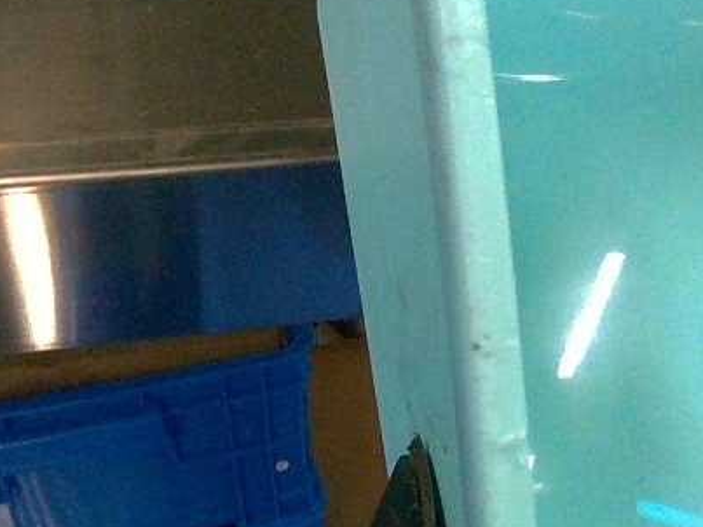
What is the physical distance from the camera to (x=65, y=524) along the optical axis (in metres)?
0.48

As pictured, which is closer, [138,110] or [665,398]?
[665,398]

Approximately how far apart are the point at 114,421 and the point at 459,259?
42.9 cm

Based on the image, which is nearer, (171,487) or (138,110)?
(138,110)

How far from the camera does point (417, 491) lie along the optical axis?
85 millimetres

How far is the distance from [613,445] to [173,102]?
0.20m

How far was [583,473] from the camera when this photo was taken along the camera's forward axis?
151 mm

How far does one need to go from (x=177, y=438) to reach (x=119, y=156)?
0.868 feet

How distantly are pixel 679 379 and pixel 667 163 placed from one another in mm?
50

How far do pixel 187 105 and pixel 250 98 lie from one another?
0.02m

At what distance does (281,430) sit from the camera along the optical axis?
19.56 inches

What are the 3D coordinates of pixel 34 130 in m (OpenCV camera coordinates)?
(-0.116, -0.048, 0.268)

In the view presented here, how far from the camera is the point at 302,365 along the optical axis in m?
0.48

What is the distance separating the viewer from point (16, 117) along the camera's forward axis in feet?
0.89

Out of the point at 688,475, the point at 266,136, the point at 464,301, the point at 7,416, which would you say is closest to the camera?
the point at 464,301

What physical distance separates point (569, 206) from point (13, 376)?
0.40m

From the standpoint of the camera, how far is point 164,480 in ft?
1.59

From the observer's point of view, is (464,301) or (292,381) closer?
(464,301)

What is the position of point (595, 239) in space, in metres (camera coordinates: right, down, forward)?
(0.055, -0.005, 0.160)

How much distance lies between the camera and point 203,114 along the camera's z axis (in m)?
0.27

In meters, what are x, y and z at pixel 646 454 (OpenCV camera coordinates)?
(0.065, 0.042, 0.152)

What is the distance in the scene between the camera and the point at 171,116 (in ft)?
0.89

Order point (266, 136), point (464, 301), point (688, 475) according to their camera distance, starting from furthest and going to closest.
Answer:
point (266, 136)
point (688, 475)
point (464, 301)
